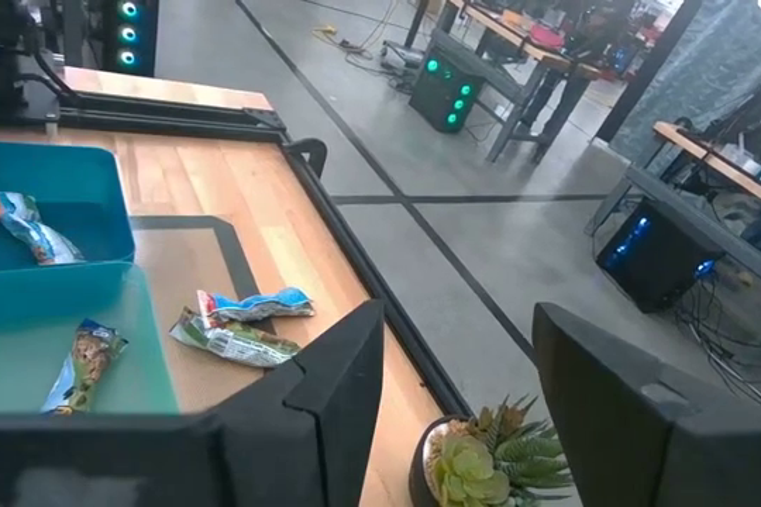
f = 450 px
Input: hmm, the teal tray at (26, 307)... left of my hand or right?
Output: left
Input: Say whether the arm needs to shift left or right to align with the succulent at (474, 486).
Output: right
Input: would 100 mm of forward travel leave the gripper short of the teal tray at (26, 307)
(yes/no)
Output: yes
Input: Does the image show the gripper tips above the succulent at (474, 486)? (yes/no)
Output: yes
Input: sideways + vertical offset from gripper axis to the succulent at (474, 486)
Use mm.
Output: right 39 mm / down 239 mm
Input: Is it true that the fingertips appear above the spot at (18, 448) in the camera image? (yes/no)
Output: yes
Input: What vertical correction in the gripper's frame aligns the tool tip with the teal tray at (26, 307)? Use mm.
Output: down 121 mm
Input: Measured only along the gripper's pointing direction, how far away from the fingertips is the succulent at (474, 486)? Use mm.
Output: about 165 mm
